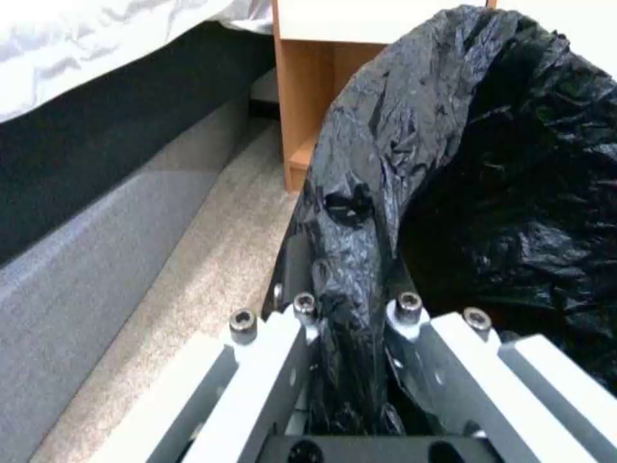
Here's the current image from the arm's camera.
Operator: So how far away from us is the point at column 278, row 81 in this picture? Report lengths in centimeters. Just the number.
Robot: 69
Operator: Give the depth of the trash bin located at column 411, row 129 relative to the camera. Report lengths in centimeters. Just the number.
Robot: 12
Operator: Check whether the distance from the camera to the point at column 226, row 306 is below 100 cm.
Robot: Yes
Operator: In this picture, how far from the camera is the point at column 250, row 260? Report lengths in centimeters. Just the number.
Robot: 66
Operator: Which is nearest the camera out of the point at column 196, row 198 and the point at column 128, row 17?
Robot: point at column 128, row 17
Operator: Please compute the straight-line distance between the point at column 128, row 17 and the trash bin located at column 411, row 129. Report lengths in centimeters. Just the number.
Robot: 42
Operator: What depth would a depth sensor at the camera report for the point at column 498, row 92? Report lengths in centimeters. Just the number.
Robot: 17
